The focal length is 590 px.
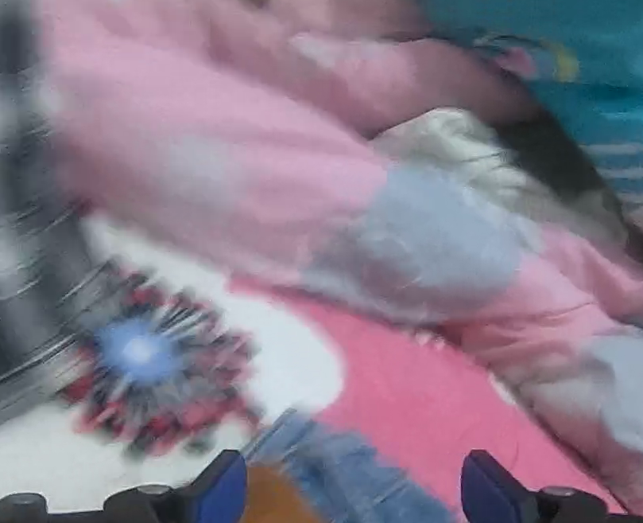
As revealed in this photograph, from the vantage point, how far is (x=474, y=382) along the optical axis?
1.456 feet

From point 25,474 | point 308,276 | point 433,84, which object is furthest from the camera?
point 433,84

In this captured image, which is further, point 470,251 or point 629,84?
point 629,84

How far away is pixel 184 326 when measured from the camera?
1.061 ft

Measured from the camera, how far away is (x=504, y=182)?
572 mm

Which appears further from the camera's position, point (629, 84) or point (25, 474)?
point (629, 84)

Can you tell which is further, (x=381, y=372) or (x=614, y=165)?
(x=614, y=165)

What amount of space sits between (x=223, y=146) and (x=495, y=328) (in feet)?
0.851

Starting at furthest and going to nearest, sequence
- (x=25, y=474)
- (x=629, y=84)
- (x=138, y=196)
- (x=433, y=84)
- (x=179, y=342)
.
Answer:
(x=433, y=84), (x=629, y=84), (x=138, y=196), (x=179, y=342), (x=25, y=474)

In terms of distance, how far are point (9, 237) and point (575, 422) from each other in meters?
0.409

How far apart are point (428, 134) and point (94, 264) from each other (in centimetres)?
36.9

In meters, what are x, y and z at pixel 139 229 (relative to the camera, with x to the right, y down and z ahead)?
(-0.117, -0.022, 0.371)

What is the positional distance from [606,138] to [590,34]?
0.341 ft

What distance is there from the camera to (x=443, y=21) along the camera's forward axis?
0.597 meters

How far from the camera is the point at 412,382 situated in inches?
15.61

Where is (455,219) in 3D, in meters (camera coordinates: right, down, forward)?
(0.104, -0.034, 0.458)

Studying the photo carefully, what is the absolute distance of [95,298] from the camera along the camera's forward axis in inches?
11.02

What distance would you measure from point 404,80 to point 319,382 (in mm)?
353

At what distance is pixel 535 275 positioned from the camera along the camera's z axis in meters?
0.478

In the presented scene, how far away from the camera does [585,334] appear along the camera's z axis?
460mm

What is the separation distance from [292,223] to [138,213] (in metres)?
0.101

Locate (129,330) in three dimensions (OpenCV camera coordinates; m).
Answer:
(-0.101, 0.034, 0.298)

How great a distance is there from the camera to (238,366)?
32.0 cm
